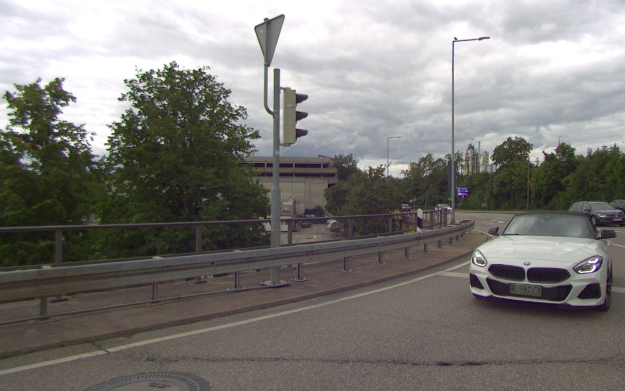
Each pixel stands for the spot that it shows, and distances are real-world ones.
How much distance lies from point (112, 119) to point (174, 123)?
13.8ft

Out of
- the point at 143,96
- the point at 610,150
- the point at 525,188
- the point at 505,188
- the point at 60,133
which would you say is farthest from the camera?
the point at 505,188

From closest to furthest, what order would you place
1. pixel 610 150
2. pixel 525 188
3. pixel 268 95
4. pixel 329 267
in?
1. pixel 268 95
2. pixel 329 267
3. pixel 610 150
4. pixel 525 188

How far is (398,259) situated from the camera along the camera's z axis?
34.3 ft

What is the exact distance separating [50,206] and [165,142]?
6437 mm

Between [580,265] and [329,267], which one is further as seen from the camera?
[329,267]

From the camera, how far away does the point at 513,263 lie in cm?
590

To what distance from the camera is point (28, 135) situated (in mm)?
23425

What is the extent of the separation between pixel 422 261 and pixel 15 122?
75.9 feet

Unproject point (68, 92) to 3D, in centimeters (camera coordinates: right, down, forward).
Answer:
(-1298, -524, 2449)

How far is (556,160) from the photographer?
62207 millimetres

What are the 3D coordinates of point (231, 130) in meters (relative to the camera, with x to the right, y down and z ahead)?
(-4.12, -3.23, 23.20)

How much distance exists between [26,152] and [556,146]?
215ft

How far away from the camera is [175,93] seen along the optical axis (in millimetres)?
20519

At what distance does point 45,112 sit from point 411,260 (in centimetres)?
2136

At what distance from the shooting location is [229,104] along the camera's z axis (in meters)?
22.8

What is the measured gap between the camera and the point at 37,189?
22195 mm

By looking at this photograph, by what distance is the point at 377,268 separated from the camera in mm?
9216

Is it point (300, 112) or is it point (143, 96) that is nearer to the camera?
point (300, 112)

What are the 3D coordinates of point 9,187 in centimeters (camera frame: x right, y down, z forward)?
(-1381, -35, 2118)

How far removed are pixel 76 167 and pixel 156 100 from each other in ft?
17.1

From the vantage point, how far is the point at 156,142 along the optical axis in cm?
2294

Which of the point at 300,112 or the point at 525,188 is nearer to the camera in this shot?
the point at 300,112
